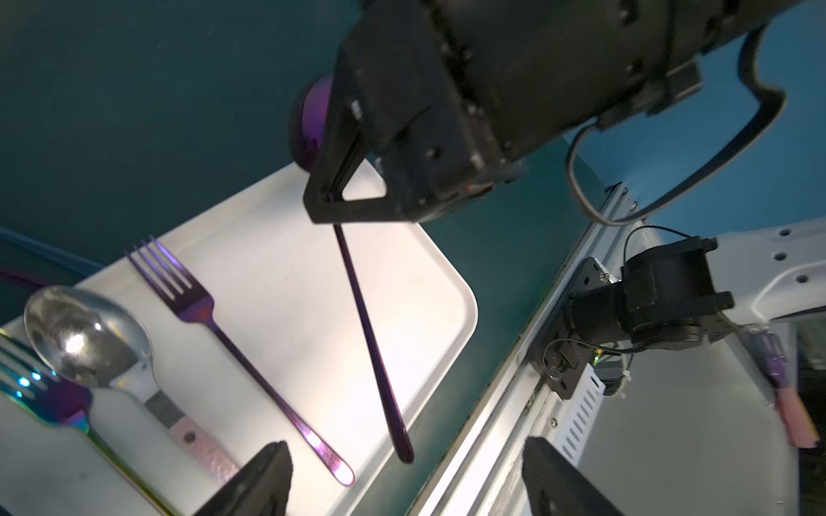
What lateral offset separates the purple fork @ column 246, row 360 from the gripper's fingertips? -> Probably 11.6 centimetres to the left.
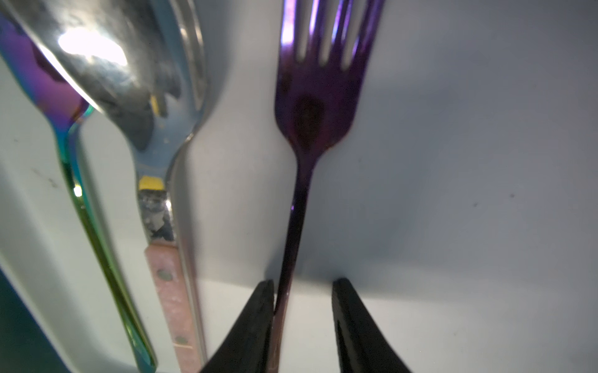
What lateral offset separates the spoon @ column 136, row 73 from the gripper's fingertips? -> Probably 4.3 centimetres to the left.
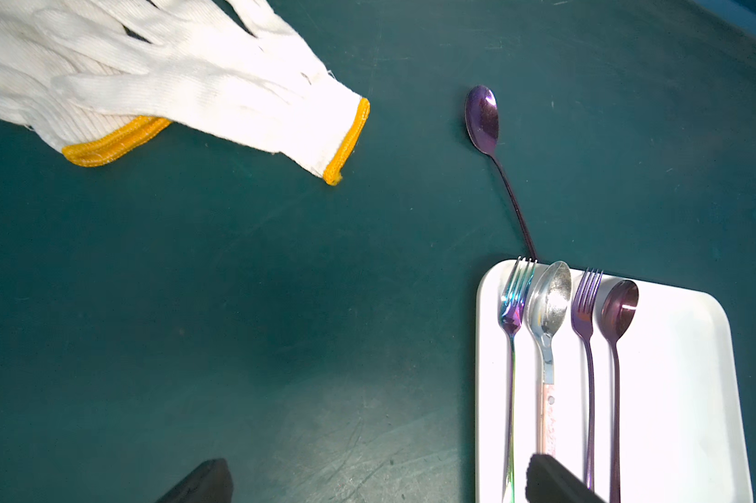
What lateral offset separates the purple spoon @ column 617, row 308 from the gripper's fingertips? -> Probably 21.3 centimetres to the right.
